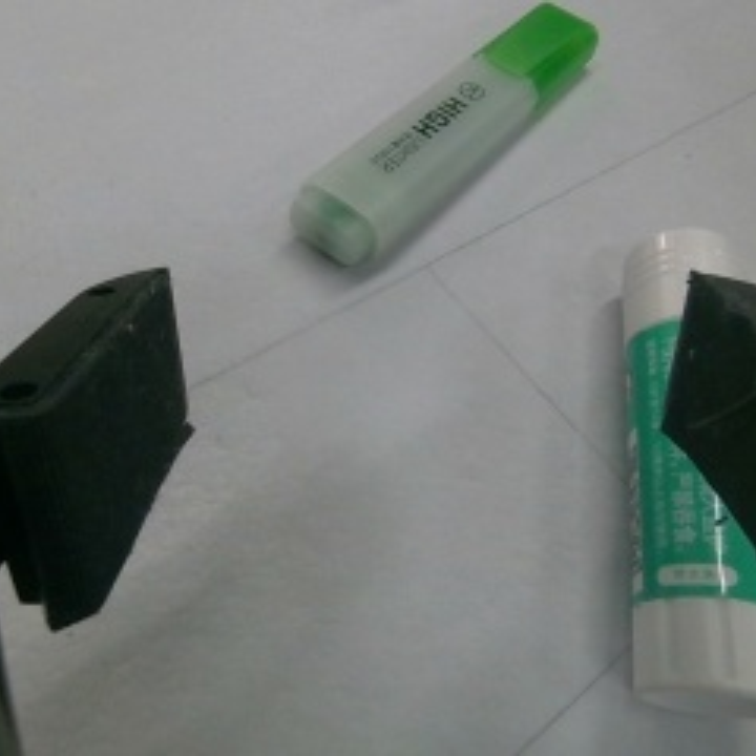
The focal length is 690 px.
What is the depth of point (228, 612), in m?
0.124
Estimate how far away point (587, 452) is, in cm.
14.8
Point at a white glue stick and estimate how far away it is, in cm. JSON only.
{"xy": [681, 537], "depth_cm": 11.7}
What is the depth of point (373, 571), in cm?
13.0
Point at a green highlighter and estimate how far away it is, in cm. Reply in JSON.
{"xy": [442, 127], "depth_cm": 17.6}
